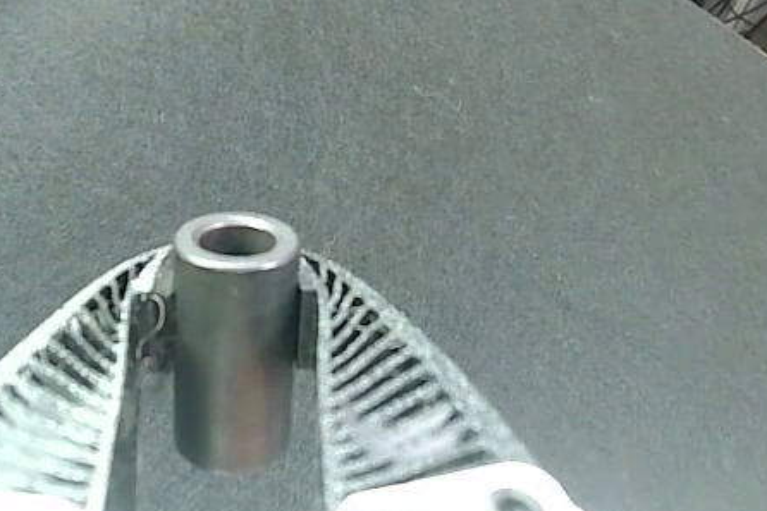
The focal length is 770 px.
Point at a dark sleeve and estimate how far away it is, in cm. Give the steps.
Location: (233, 369)
Edge pixels: (170, 339), (297, 343)
Span in the image = sqrt((297 - 170)^2 + (343 - 339)^2) = 127 px
True span ≈ 2.0 cm
Distance from the camera = focal length * true span / span in the image = 770 * 2.0 / 127 = 12.1 cm
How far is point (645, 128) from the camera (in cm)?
31.3
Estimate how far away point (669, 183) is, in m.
0.298
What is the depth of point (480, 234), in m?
0.260
